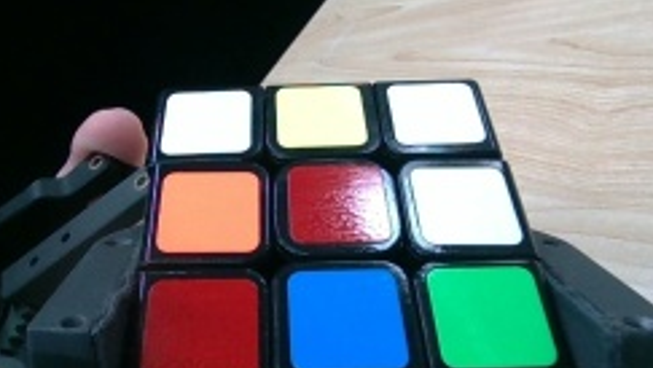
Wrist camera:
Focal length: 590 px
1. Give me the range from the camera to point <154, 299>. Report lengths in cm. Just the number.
7.5
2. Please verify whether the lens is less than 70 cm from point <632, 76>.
Yes
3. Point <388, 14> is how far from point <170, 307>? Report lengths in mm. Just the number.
418
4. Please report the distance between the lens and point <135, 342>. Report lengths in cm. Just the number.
7.2
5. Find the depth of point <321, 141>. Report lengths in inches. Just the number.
3.9
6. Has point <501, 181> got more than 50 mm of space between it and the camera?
Yes
